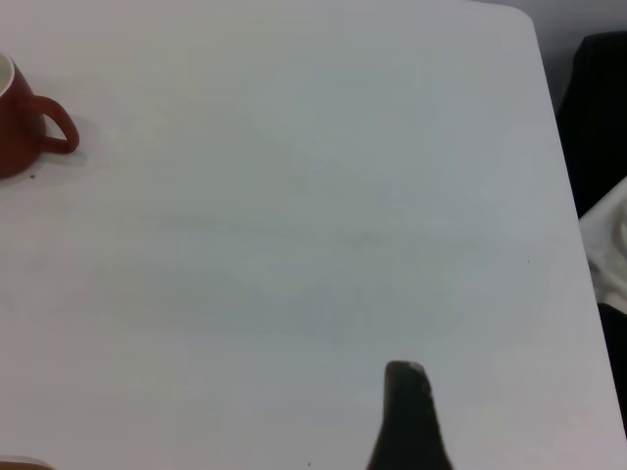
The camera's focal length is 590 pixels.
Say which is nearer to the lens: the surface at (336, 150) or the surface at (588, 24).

The surface at (336, 150).

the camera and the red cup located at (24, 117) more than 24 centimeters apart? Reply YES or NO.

YES.

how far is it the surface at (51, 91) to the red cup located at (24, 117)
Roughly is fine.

Approximately 9 centimeters.

